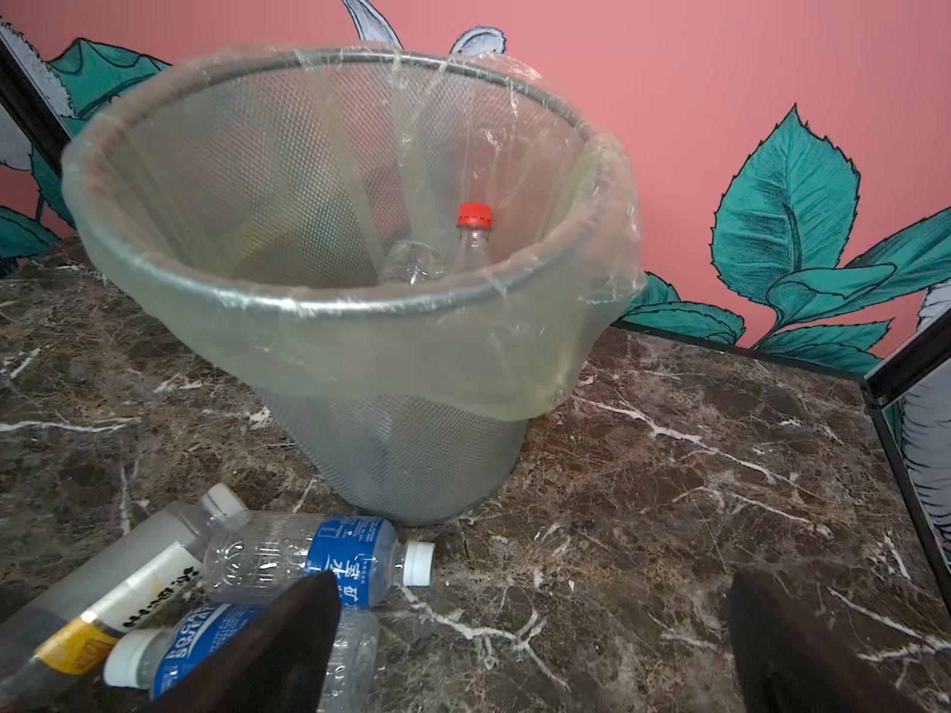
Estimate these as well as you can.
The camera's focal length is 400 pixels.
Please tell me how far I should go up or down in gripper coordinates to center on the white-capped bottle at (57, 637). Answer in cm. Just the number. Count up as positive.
-17.3
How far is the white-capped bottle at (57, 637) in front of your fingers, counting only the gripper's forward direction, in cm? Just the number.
9.8
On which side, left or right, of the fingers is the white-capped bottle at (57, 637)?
left
